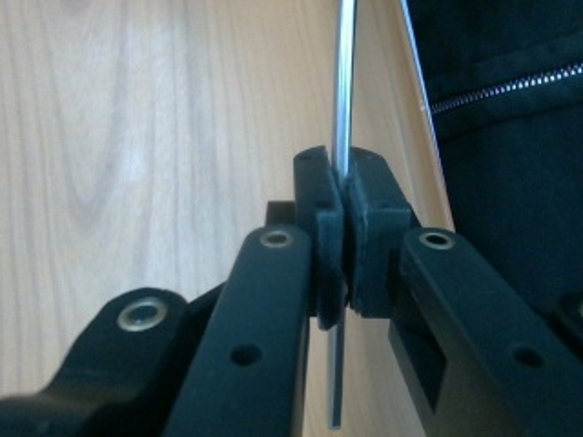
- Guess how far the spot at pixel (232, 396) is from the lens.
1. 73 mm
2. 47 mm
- 2. 47 mm
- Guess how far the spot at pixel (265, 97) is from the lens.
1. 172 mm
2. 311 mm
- 1. 172 mm
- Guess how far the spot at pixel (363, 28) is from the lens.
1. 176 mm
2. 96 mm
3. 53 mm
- 1. 176 mm
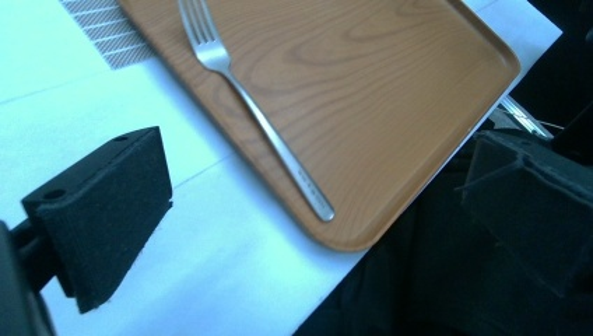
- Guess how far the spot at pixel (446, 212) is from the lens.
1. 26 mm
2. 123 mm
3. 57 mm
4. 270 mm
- 4. 270 mm
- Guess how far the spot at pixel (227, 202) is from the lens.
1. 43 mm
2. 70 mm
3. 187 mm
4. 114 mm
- 3. 187 mm
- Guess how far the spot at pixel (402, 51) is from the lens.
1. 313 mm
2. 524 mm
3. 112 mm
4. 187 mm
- 1. 313 mm
